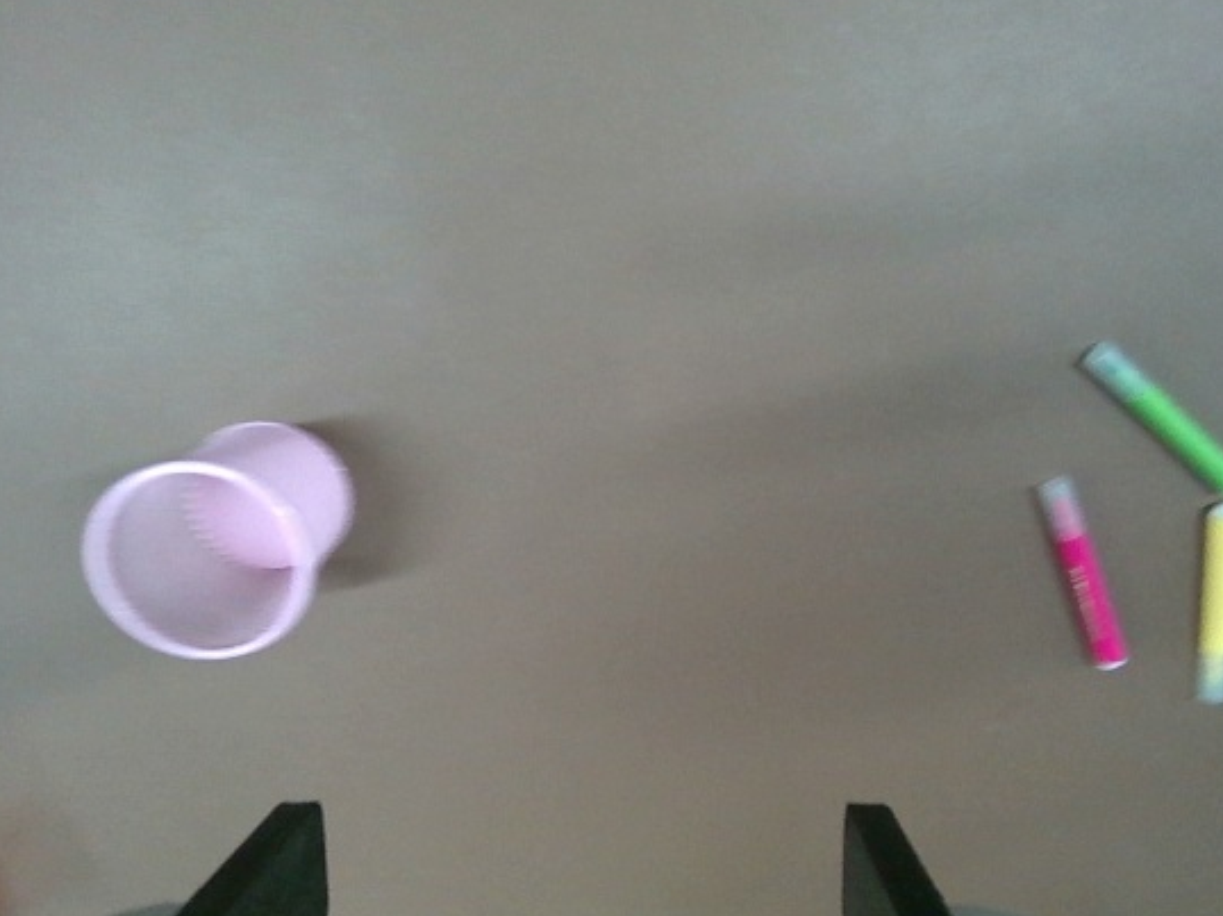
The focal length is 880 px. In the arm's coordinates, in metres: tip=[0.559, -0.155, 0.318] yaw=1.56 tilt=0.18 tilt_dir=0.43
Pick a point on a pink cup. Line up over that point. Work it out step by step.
Pink cup: at (226, 539)
Going straight down, the gripper lands at: (573, 490)
Gap right in the picture ≈ -0.180 m
Gap up in the picture ≈ -0.014 m
Picture right, in the arm's axes = (cos(yaw), sin(yaw)) = (cos(1.56), sin(1.56)) = (0.011, 1.000)
Picture up, in the arm's axes = (-sin(yaw), cos(yaw)) = (-1.000, 0.011)
Move = gap right × picture right + gap up × picture up = -0.180 × (0.011, 1.000) + (-0.014) × (-1.000, 0.011) = (0.012, -0.180) m
Goal = tip + move = (0.559, -0.155) + (0.012, -0.180) = (0.571, -0.335) m
Length of the move = √(0.012² + (-0.180)²) = 0.180 m
Already lined up (within 0.02 m)? 0.180 ≥ 0.02, so no
